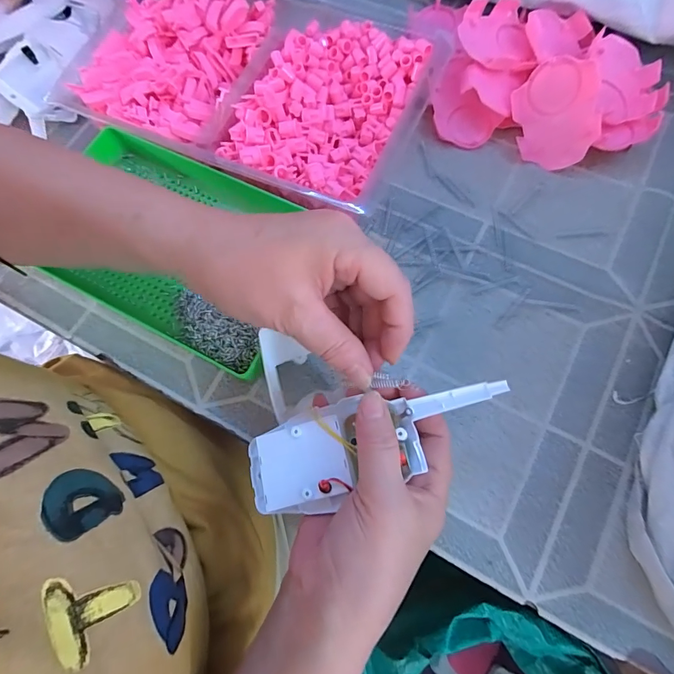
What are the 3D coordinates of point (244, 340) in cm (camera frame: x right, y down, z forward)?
(-7.3, 0.3, 30.1)

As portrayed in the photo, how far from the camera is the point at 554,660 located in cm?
34.8

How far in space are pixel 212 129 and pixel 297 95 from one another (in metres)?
0.081

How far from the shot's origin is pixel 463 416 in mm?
302

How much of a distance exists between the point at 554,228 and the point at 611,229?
4.8 centimetres

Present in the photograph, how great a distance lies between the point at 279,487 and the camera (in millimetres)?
237

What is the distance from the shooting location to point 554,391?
11.84 inches

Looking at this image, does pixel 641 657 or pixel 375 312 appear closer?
pixel 375 312

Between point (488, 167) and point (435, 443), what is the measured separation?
0.892 feet

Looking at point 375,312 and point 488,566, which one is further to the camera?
point 488,566

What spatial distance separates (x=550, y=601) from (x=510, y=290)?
0.228 m

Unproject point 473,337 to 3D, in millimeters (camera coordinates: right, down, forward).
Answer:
(113, 1, 319)

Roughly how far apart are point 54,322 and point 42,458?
7.70 inches

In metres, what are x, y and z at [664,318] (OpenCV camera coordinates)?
(0.265, -0.015, 0.311)

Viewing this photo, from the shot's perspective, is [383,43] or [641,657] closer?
[641,657]

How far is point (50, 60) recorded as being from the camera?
1.292 feet

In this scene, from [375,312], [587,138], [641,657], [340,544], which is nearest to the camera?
[340,544]

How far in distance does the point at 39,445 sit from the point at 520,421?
311 mm

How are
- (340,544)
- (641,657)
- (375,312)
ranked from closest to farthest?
(340,544)
(375,312)
(641,657)

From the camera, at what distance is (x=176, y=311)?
326 millimetres

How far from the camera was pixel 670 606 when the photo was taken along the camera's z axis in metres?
0.222

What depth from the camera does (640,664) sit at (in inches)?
9.77

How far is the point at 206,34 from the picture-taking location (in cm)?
37.5
